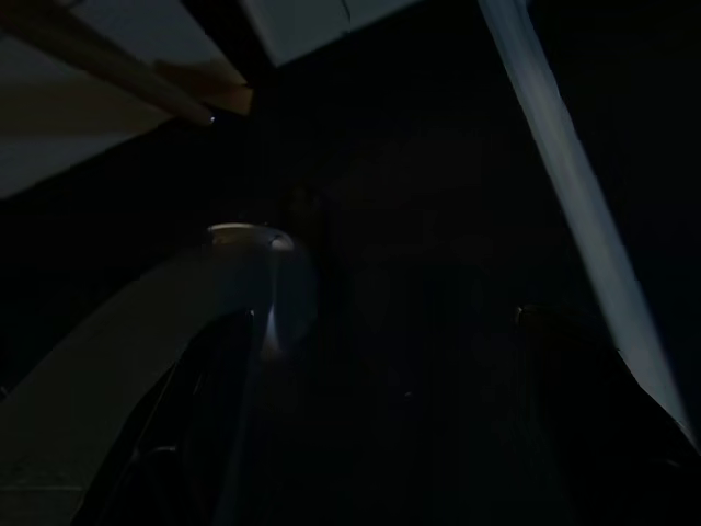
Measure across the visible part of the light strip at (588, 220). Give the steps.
Actual size ≈ 6.2 cm
Edges: (570, 228), (610, 212)
Size in pixels = √((610 - 570)² + (228 - 212)²) = 43 px
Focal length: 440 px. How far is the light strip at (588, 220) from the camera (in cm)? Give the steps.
Depth = focal length · actual size / size in pixels = 440 · 6.2 / 43 = 63.4 cm
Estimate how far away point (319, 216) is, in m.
0.66
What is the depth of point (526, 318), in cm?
10.4
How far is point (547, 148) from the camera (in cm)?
64.9
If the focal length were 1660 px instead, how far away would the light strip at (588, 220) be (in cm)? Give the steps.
Depth = focal length · actual size / size in pixels = 1660 · 6.2 / 43 = 239.3 cm
